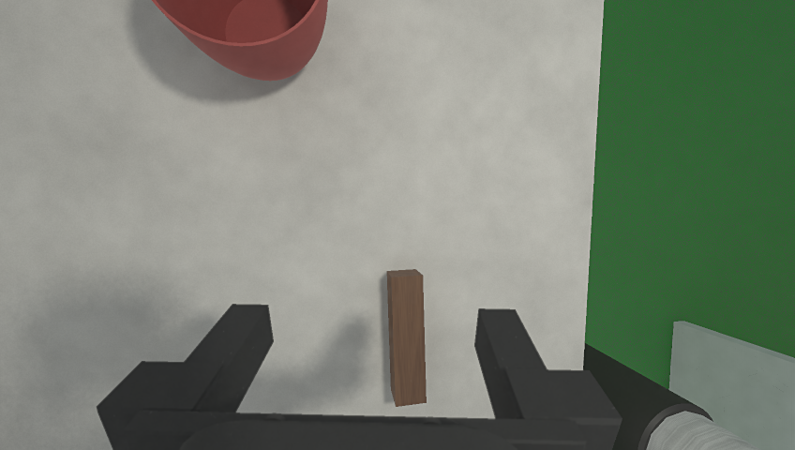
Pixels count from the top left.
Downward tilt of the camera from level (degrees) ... 80
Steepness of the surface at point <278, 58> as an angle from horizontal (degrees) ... 88
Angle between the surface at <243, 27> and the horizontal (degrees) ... 0
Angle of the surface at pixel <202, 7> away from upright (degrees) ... 16
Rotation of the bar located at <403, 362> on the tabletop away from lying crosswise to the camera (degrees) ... 88
